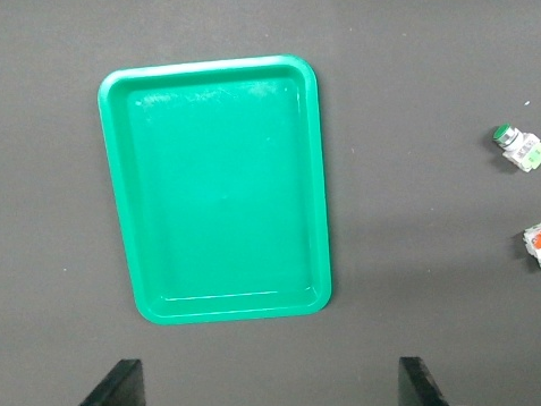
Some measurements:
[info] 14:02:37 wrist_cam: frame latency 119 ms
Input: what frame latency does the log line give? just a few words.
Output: 119 ms
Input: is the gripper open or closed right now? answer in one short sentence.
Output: the gripper looks open, with its two fingers well apart.
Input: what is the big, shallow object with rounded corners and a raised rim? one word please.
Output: tray
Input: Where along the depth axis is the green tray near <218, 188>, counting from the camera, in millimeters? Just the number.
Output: 585
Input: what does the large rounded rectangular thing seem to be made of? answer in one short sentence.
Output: it seems to be made of shiny plastic.
